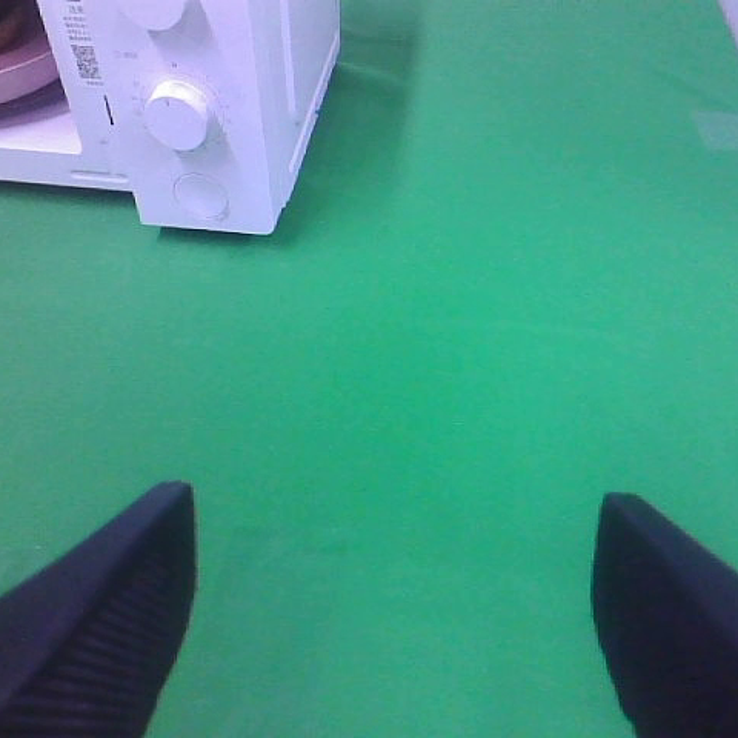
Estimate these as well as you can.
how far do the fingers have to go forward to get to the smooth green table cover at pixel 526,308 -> 0.375 m or so.
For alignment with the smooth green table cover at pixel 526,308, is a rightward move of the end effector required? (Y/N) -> Y
